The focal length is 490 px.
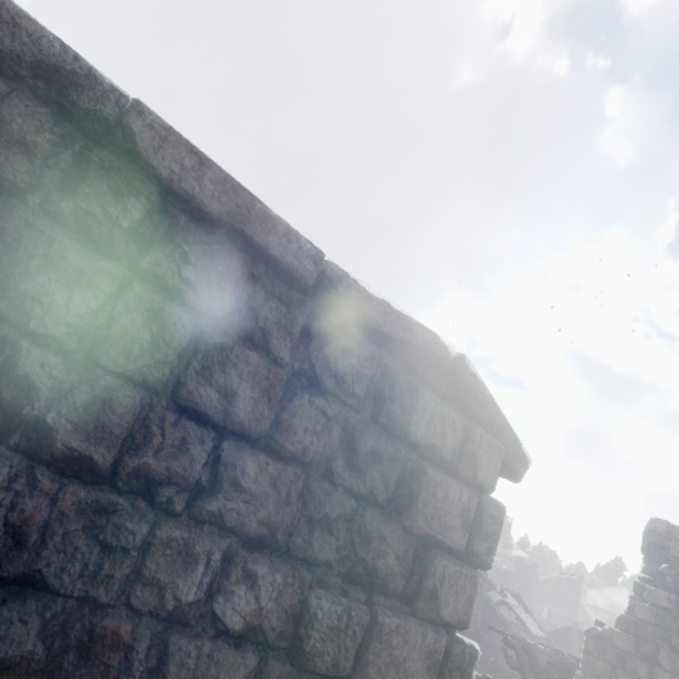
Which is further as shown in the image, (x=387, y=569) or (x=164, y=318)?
(x=387, y=569)

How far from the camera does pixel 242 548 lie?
2.36m

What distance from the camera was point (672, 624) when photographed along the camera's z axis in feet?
42.6

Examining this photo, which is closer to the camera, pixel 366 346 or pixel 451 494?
pixel 366 346

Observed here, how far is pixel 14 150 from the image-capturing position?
172cm

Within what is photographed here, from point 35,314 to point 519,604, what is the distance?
140 ft

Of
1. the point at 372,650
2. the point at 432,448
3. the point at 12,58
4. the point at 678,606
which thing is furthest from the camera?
the point at 678,606

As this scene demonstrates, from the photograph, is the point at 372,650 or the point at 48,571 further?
the point at 372,650

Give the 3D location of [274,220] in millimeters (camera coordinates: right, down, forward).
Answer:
(-344, -616, 2461)

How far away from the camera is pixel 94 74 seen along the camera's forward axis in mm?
1875

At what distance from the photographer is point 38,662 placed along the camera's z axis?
1787 mm

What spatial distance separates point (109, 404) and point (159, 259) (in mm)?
661

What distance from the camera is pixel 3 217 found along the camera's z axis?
1.70m

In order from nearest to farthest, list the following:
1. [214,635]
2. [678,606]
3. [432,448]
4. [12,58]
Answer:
[12,58] → [214,635] → [432,448] → [678,606]

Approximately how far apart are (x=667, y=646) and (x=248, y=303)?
49.5ft

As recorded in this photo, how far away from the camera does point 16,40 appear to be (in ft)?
5.55

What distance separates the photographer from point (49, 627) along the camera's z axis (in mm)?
1810

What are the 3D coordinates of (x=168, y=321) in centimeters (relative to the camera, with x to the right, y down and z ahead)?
(-77, -8, 213)

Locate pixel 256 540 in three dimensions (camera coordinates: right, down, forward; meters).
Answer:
(-0.42, 0.97, 2.41)

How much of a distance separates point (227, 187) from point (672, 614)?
50.8 feet

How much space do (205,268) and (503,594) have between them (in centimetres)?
3997

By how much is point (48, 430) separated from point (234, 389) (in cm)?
82

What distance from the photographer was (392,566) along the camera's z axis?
3.03 m
